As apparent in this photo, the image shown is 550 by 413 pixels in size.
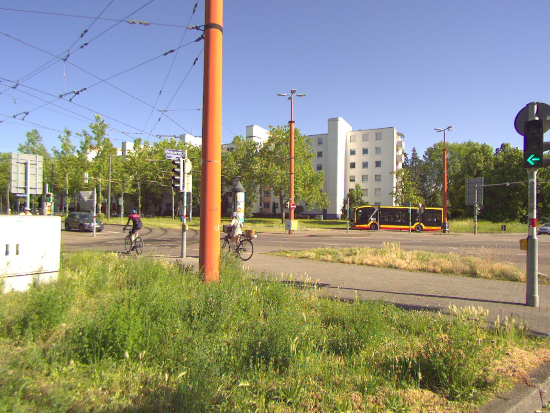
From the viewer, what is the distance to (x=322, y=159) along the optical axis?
76.0 m

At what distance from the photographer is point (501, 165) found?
60.2m

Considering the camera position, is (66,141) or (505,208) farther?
(505,208)

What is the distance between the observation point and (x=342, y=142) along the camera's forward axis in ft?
239

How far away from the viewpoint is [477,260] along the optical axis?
985 centimetres

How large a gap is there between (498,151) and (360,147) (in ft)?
103

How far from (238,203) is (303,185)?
2031 cm

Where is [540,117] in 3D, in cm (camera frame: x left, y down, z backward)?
(-469, -152, -618)

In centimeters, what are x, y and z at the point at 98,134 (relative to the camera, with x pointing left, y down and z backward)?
(2298, -903, -4334)

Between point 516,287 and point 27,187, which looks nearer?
point 516,287

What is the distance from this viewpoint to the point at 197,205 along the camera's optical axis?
7081 mm

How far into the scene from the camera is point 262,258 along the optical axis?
1148cm

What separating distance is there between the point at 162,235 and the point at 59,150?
36.6 meters

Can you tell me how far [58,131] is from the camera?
161ft

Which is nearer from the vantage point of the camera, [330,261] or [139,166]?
[330,261]

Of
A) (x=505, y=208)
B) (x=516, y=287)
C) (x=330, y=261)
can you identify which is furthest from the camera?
(x=505, y=208)

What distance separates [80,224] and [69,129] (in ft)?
92.2

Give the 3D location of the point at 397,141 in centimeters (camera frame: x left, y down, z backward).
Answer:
(-2563, -1316, -7234)

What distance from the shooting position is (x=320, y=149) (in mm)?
76611

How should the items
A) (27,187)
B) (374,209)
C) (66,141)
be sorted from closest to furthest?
(27,187), (374,209), (66,141)

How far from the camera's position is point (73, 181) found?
70355mm

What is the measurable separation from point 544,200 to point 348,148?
3574cm

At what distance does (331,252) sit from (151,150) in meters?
60.2
